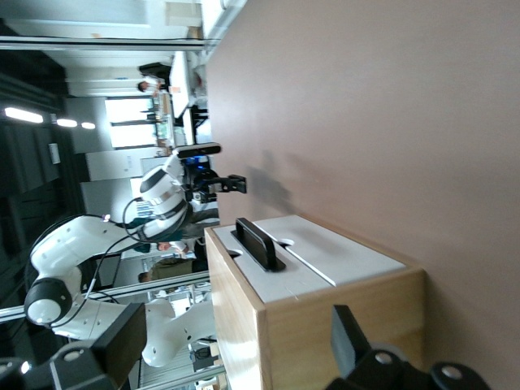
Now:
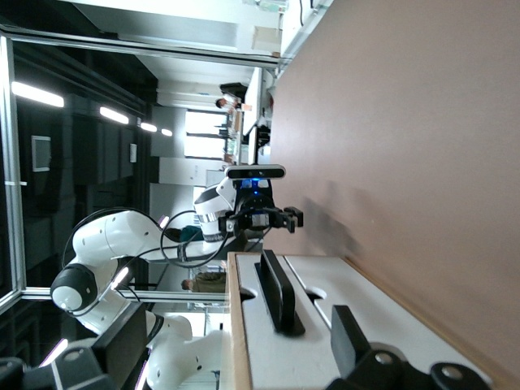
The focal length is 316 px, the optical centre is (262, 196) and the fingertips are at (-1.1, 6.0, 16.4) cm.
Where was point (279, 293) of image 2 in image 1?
[261, 245]
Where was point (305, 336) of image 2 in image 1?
[286, 269]
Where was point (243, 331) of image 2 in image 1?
[242, 275]
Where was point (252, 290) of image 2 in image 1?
[236, 250]
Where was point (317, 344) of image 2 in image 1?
[296, 272]
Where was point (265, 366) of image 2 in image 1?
[266, 290]
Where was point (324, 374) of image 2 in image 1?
[307, 286]
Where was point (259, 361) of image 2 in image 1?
[261, 288]
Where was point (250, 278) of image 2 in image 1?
[231, 242]
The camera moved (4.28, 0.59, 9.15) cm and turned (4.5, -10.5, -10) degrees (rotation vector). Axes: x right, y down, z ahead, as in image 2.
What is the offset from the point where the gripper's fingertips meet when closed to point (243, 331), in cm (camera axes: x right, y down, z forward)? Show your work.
In image 1: (242, 275)
Lens distortion: small
Corrected for the turn = (242, 275) rotated by (-4.5, 10.5, 10) degrees = (284, 302)
Parallax in x = 284 - 243 = 41 px
Pixels from centre = 284 - 262 = 22 px
Depth = (focal length · move right - pixels from centre · move ahead) / parallax = (316 · 4.28 - 22 · 9.15) / 41 = (1352.48 - 201.3) / 41 = 1151.18 / 41 = 28.1 cm
Right of the camera = (x - centre x) · depth / focal length = (243 - 262) · 28.1 / 316 = -1.7 cm
Down from the camera = (y - centre y) · depth / focal length = (331 - 196) · 28.1 / 316 = 12.0 cm
From the fingertips = (right, down, depth) - fingertips = (-1.7, 12.0, 28.1) - (-1.1, 6.0, 16.4) = (-0.6, 6.0, 11.7) cm
Between the fingers? no
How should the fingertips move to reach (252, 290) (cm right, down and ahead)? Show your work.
In image 1: (236, 250)
Lens distortion: small
Corrected for the turn = (236, 250) rotated by (-4.5, 10.5, 10) degrees = (283, 275)
Parallax in x = 283 - 252 = 31 px
Pixels from centre = 283 - 262 = 21 px
Depth = (focal length · move right - pixels from centre · move ahead) / parallax = (316 · 4.28 - 21 · 9.15) / 31 = (1352.48 - 192.15) / 31 = 1160.33 / 31 = 37.4 cm
Right of the camera = (x - centre x) · depth / focal length = (252 - 262) · 37.4 / 316 = -1.2 cm
Down from the camera = (y - centre y) · depth / focal length = (290 - 196) · 37.4 / 316 = 11.1 cm
From the fingertips = (right, down, depth) - fingertips = (-1.2, 11.1, 37.4) - (-1.1, 6.0, 16.4) = (-0.1, 5.1, 21.0) cm
Between the fingers? no
